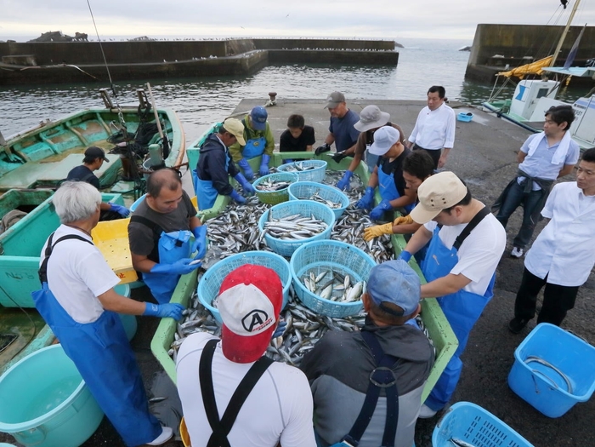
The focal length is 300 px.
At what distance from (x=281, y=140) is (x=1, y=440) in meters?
5.99

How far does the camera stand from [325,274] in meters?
3.53

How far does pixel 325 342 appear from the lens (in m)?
1.83

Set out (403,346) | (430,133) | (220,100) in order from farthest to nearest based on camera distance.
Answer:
(220,100) > (430,133) > (403,346)

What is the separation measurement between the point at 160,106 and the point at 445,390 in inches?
1096

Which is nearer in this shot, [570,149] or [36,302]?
[36,302]

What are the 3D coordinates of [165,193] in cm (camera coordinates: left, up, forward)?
(125, 28, 286)

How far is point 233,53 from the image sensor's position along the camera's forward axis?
132ft

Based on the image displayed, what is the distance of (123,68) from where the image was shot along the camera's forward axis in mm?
32781

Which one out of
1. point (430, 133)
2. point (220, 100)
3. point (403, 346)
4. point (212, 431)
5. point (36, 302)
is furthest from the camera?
point (220, 100)

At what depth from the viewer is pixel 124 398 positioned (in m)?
2.61

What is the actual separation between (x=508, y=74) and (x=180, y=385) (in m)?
23.0

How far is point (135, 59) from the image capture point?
35.8 meters

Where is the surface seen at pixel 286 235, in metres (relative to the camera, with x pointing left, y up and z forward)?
(0.14, -0.15, 3.80)

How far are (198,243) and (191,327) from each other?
1.04 metres

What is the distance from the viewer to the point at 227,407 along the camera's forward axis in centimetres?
135

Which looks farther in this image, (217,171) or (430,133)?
(430,133)

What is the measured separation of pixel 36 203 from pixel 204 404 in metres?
6.80

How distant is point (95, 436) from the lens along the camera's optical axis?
3.04 m

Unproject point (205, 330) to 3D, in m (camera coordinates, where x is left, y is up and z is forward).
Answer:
(0.85, -0.99, 2.80)

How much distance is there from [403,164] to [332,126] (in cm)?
330

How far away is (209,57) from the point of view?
37.0 m

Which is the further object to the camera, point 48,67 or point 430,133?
point 48,67
